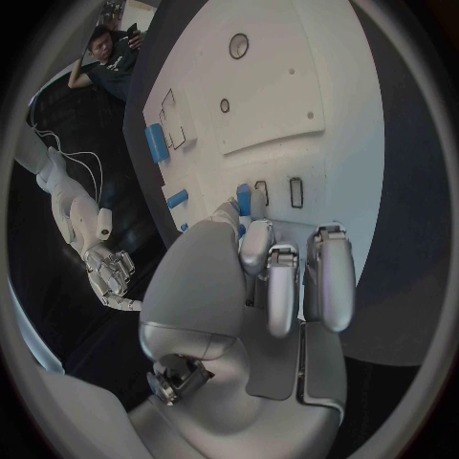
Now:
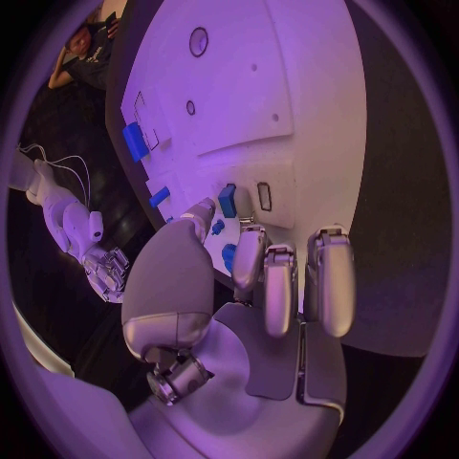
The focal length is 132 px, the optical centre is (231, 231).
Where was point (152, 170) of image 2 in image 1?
[169, 175]
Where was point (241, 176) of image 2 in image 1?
[273, 172]
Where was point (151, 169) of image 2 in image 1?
[168, 174]
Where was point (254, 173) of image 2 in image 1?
[287, 168]
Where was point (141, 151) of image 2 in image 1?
[161, 153]
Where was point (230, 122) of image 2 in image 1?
[266, 119]
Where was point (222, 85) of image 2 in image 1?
[259, 85]
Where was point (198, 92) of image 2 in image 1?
[234, 90]
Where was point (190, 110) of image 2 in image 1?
[224, 108]
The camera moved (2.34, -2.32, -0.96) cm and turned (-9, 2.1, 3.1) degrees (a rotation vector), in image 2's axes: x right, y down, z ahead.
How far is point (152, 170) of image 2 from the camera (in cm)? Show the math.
Match in image 1: (169, 175)
Lens distortion: too large to triangulate
Depth by eye: about 24.6 cm
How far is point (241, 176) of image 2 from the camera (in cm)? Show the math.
Match in image 1: (273, 172)
Lens distortion: too large to triangulate
Depth by eye: about 12.0 cm
